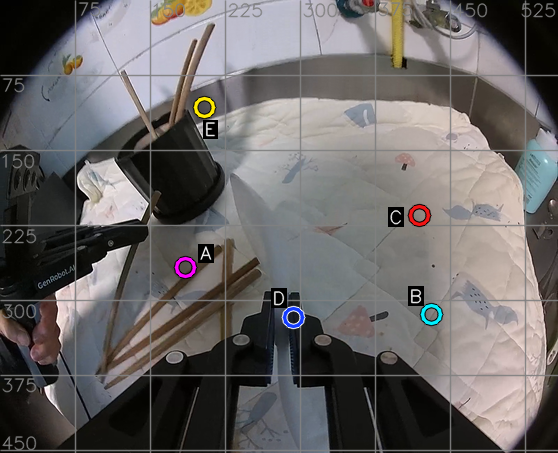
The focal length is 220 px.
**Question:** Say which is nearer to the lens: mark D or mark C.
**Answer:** Mark D.

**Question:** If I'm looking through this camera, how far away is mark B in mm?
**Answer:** 128 mm.

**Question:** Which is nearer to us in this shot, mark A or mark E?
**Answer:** Mark A.

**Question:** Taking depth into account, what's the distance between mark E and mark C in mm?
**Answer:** 333 mm.

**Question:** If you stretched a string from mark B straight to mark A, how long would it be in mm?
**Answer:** 230 mm.

